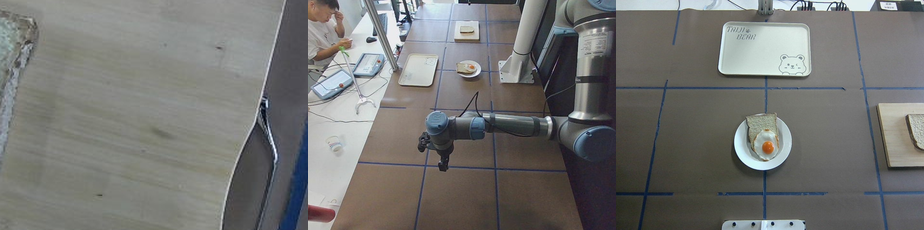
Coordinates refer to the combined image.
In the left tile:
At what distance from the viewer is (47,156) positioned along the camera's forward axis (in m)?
0.323

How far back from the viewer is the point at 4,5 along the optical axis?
1.057 ft

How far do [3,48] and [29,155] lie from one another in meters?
0.063

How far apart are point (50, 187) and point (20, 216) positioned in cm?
2.4

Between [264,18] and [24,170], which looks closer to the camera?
[264,18]

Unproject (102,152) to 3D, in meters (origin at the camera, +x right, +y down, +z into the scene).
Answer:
(-0.028, 0.021, 0.319)

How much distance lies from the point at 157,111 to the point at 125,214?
0.202ft

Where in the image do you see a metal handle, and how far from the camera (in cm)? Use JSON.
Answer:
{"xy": [265, 201], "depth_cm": 32.1}

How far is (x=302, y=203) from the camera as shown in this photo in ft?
1.045

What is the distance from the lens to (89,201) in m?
0.323

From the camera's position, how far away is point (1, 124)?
325 millimetres

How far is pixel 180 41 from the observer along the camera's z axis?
31.0 cm

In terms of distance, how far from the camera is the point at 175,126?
31.4cm

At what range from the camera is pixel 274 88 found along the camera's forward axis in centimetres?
31.5

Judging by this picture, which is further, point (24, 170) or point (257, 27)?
point (24, 170)

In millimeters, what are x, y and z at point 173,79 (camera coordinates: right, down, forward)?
(11, -21, 312)

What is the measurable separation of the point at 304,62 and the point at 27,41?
16.0 cm
